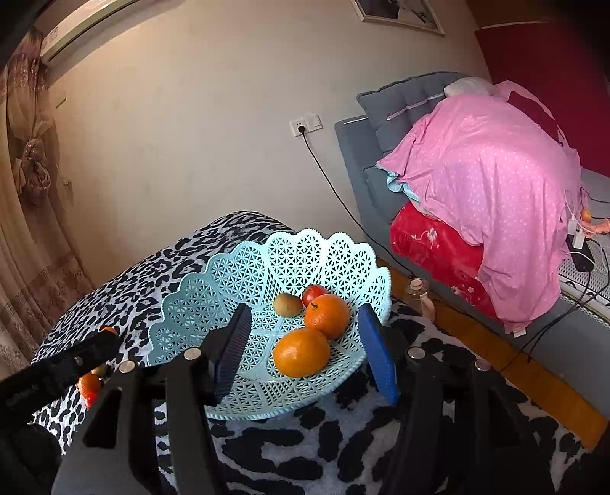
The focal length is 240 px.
<question>Between the spot at [479, 154] and the spot at [379, 177], which is at greater depth?</question>
<answer>spot at [379, 177]</answer>
<question>Give me the range from the camera to the spot at [256, 113]. I need it in millimetres. Leave out the unit.</question>
<answer>1061</answer>
<question>For this image, determine the depth of the spot at [404, 322]. I need it in millimetres. Leave out the unit.</question>
<answer>180</answer>
<question>For this photo, is the spot at [285, 382] or the spot at [265, 188] closer to the camera?</question>
<answer>spot at [285, 382]</answer>
<question>What is the distance between the spot at [252, 199] and the spot at [256, 113], measured point to point? I need it in millimetres. Leave out the unit.</question>
<answer>466</answer>
